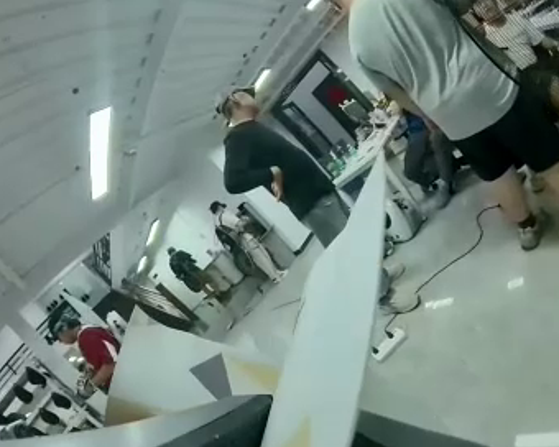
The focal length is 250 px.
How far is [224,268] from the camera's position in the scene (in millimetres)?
5385

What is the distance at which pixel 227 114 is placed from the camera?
4.922ft

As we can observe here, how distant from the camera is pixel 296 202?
1.452 meters

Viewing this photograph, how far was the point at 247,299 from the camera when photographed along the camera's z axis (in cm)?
448.8

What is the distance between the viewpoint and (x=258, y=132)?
1.449m

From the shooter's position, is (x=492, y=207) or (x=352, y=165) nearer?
(x=492, y=207)

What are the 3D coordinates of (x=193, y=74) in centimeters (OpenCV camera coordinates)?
(-107.9, -195.2, 300.6)

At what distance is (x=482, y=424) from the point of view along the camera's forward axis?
0.583 meters

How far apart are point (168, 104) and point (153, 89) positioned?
0.822m

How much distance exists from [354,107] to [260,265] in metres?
2.730

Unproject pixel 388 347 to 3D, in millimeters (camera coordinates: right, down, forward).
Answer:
(637, 689, 1245)

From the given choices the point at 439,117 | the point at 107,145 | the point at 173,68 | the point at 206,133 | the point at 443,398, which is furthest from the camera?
the point at 206,133

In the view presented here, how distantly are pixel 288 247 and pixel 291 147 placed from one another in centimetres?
317.4

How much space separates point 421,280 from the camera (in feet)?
5.067

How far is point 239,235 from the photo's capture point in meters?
3.826

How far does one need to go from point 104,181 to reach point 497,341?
3423 millimetres

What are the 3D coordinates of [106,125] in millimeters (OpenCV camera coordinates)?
(-1434, -879, 1847)

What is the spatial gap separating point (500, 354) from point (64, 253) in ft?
15.689

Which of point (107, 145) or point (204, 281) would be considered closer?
point (107, 145)

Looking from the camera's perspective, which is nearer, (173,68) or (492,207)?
(492,207)

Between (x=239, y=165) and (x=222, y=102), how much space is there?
447mm

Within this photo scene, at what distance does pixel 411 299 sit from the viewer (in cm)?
141.1

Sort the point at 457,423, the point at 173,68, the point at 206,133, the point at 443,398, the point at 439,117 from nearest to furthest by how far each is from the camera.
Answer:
1. the point at 457,423
2. the point at 443,398
3. the point at 439,117
4. the point at 173,68
5. the point at 206,133
